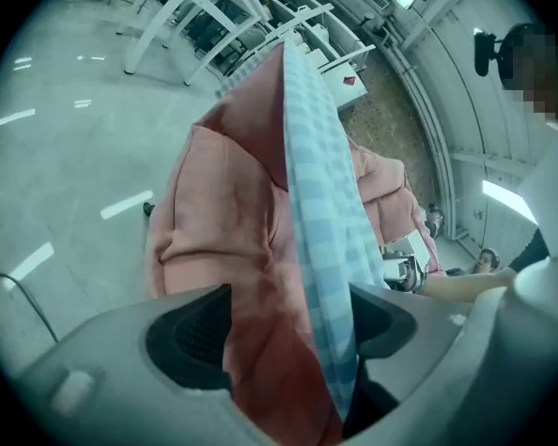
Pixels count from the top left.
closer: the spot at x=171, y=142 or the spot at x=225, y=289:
The spot at x=225, y=289.
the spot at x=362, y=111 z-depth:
178.5 centimetres.
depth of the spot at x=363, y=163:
38.6 centimetres.
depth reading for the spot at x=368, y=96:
161.7 centimetres.
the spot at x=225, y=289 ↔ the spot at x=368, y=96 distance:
309.1 centimetres.
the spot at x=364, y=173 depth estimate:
40.7 centimetres.
